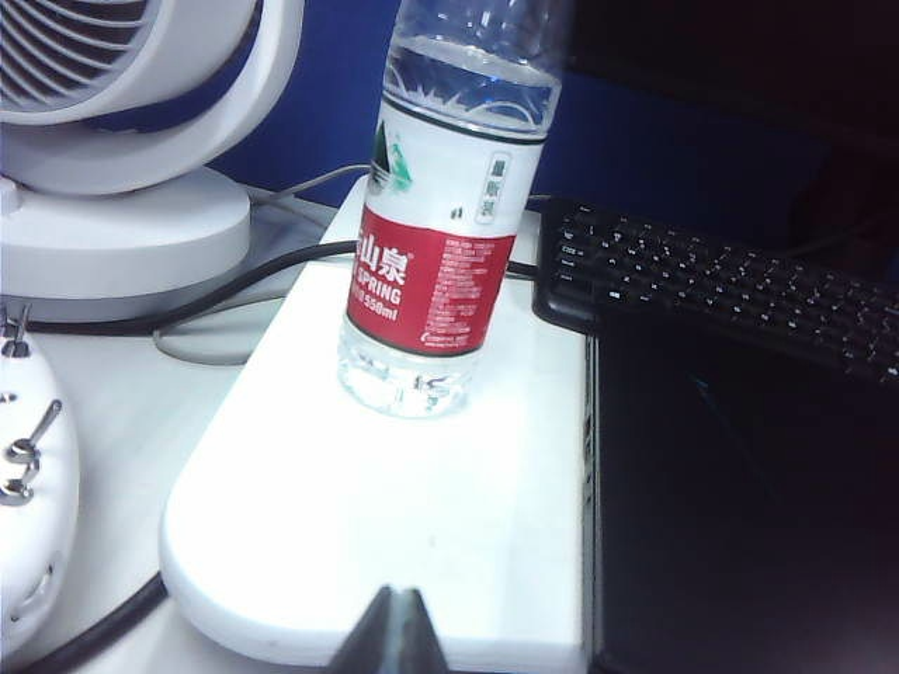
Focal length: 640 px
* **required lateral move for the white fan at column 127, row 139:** left
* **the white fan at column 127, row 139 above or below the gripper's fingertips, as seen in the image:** above
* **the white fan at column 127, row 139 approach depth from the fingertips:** 335 millimeters
